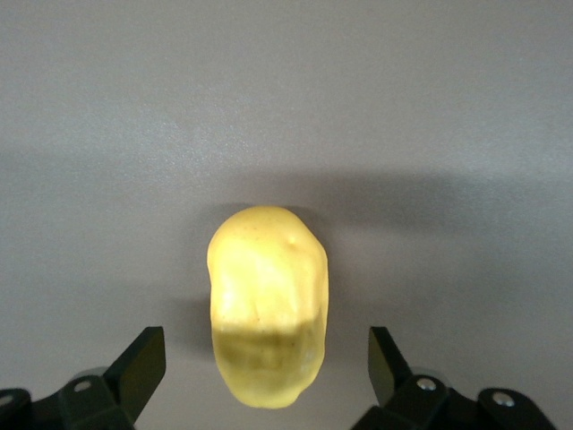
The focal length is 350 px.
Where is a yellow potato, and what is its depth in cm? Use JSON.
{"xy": [267, 264], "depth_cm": 14.1}
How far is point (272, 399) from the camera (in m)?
0.15
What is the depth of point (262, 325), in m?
0.14
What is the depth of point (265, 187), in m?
0.18
